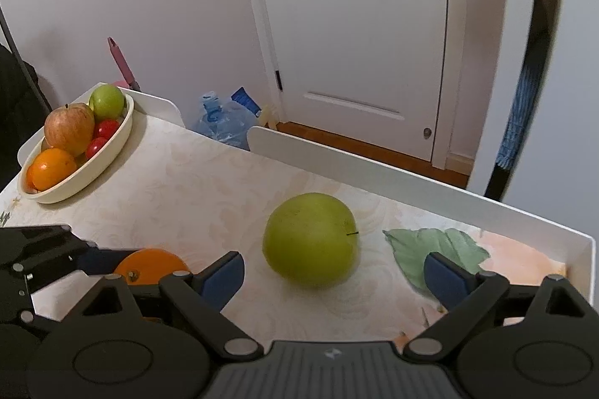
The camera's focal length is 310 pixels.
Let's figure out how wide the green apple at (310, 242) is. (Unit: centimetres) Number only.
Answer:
5.3
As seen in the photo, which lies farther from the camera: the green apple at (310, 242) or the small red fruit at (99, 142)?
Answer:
small red fruit
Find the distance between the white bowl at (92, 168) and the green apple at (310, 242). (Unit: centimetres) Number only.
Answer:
26.5
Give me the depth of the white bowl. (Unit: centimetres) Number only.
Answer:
26.0
